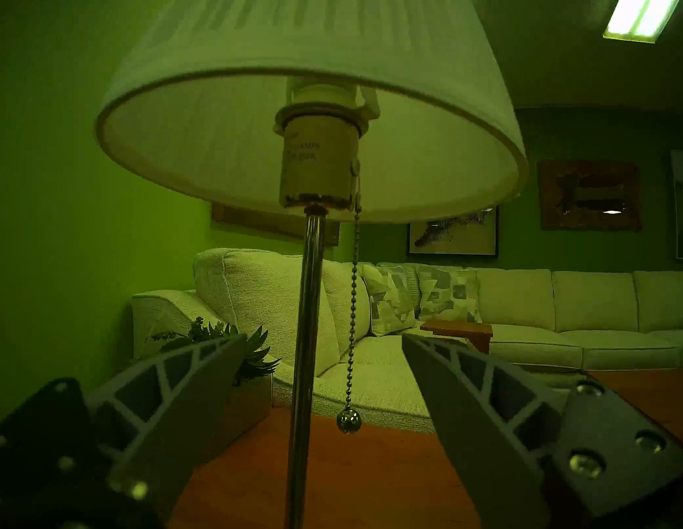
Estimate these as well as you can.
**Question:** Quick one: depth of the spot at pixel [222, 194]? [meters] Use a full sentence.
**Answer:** From the viewpoint of this photo, the spot at pixel [222, 194] is 0.241 meters away.

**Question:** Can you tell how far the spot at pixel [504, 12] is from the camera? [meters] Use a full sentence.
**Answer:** The range from the camera to the spot at pixel [504, 12] is 1.714 meters.

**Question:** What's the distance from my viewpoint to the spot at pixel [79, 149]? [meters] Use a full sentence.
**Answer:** From the lens, the spot at pixel [79, 149] is about 0.656 meters away.

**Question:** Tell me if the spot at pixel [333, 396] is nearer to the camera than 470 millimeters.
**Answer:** Nope

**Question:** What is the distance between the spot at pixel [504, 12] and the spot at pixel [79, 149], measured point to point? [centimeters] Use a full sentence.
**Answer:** The real-world distance between the spot at pixel [504, 12] and the spot at pixel [79, 149] is approximately 236.9 centimeters.

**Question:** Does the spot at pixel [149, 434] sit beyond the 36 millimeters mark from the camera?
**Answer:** Yep

